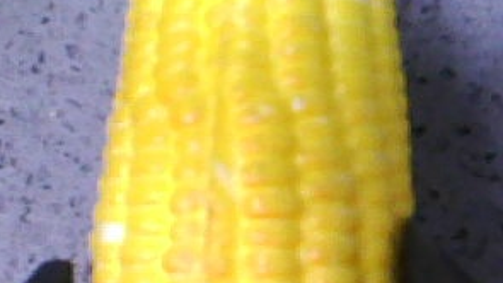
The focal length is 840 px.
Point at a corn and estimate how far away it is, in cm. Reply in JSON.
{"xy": [256, 202], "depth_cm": 10.1}
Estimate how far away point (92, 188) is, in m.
0.16
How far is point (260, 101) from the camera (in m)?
0.11
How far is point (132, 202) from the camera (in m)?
0.11
